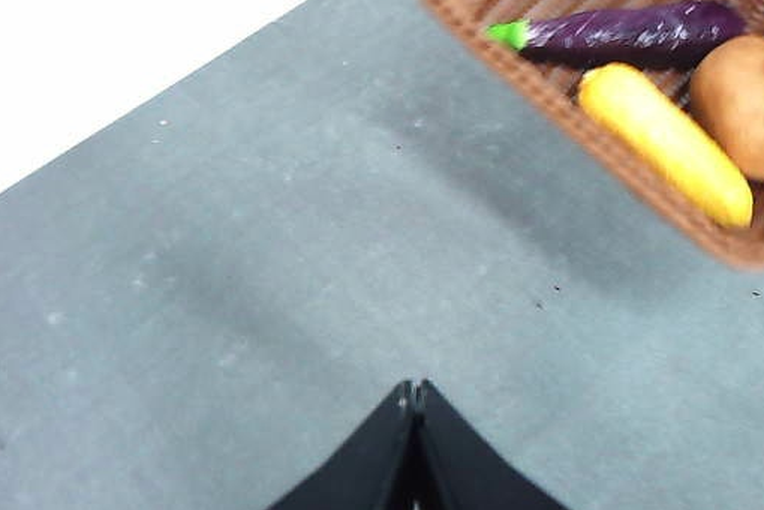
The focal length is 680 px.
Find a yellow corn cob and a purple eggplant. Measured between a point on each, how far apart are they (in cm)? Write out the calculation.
Yellow corn cob: at (665, 146), depth ≈ 42.4 cm
Purple eggplant: at (628, 35), depth ≈ 46.6 cm
Offset across the image ≈ 8.3 cm
Depth offset = 46.6 − 42.4 = 4.2 cm
Distance = √(offset across the image² + depth offset²) = √(8.3² + 4.2²) = 9.3 cm
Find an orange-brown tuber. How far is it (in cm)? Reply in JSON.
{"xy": [751, 107], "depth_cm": 42.5}
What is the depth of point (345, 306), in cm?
62.2
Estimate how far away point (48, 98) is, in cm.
72.9
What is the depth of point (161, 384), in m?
0.596
